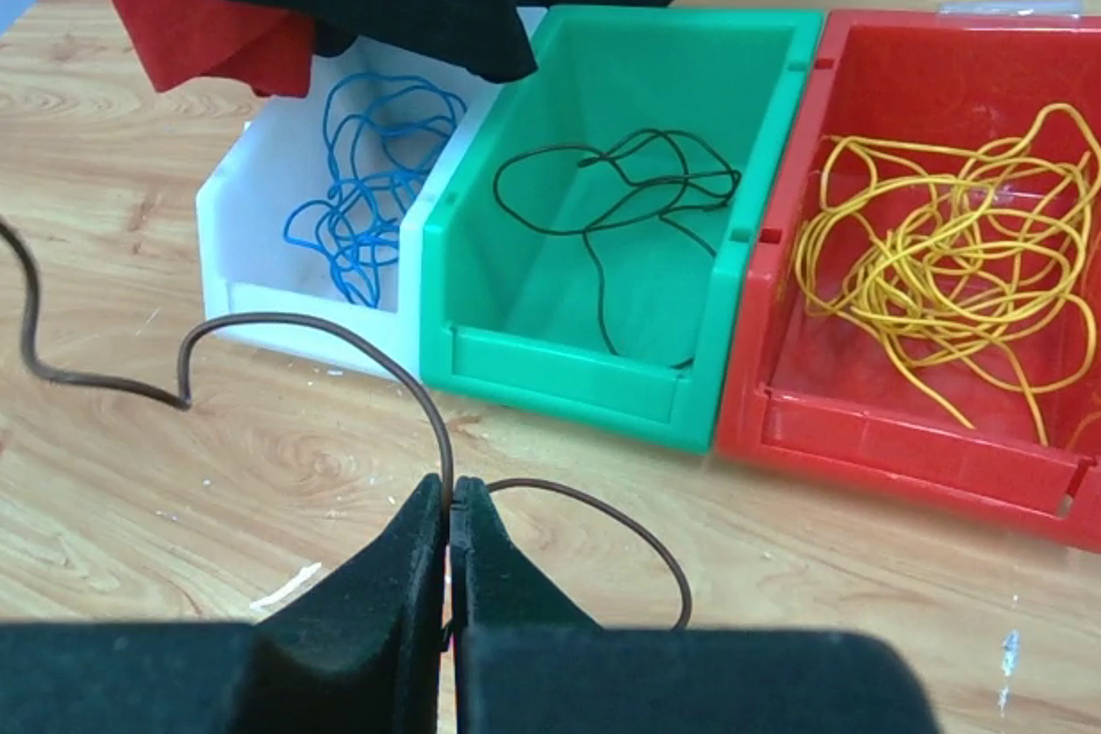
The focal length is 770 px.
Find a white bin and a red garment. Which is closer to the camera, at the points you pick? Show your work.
White bin: at (263, 275), depth ≈ 38.1 cm
Red garment: at (206, 36), depth ≈ 31.5 cm
Comparison: 31.5 < 38.1
Closer to the camera: red garment
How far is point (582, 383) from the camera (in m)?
0.29
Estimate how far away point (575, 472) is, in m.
0.32
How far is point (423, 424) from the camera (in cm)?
34.6
